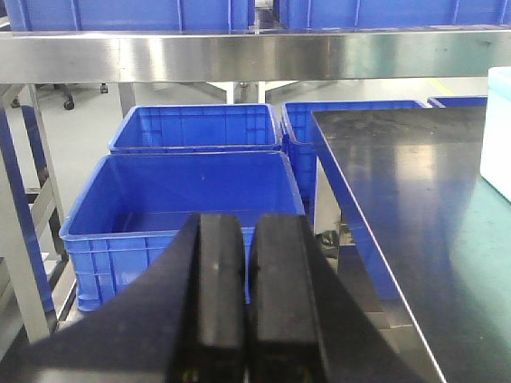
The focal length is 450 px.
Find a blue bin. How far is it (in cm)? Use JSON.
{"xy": [137, 199], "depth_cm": 105.3}
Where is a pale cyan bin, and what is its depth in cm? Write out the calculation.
Pixel: (507, 143)
Opposite edges: (506, 68), (506, 197)
Size in the image = 197 - 68 = 129 px
Actual size ~ 11.3 cm
Depth = focal length * actual size / size in the image = 450 * 11.3 / 129 = 39.4 cm
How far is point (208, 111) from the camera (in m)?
1.277
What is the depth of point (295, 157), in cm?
101.2
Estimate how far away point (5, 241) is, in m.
0.696
